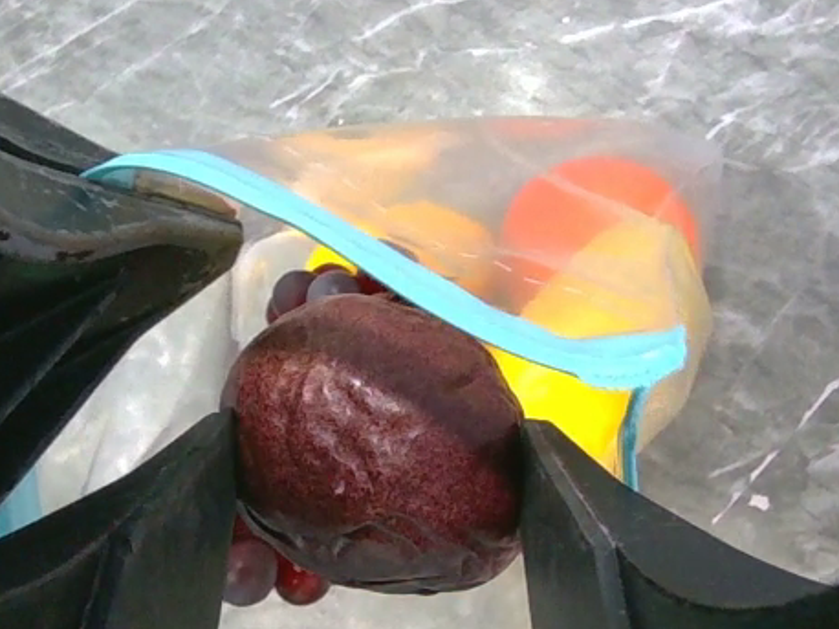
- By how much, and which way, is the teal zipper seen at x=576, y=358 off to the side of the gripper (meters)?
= right 0.038
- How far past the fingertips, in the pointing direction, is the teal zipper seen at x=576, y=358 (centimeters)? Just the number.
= 1.8
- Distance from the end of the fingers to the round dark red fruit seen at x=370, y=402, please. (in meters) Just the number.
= 0.016
